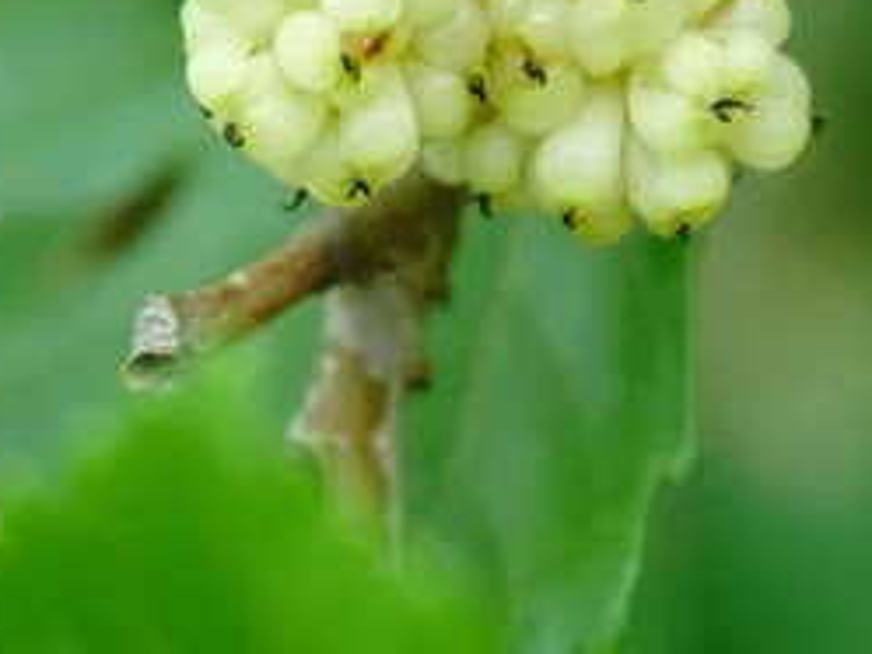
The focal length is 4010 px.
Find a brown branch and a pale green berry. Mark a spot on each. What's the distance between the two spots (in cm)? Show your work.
Brown branch: at (288, 278), depth ≈ 14.0 cm
Pale green berry: at (628, 50), depth ≈ 13.9 cm
Offset across the image ≈ 1.4 cm
Depth offset = 14.0 - 13.9 = 0.1 cm
Distance = √(offset across the image² + depth offset²) = √(1.4² + 0.1²) = 1.4 cm
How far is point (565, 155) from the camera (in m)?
0.139
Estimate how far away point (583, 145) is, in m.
0.139
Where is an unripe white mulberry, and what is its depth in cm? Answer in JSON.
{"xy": [492, 36], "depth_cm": 14.0}
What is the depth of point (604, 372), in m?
0.166
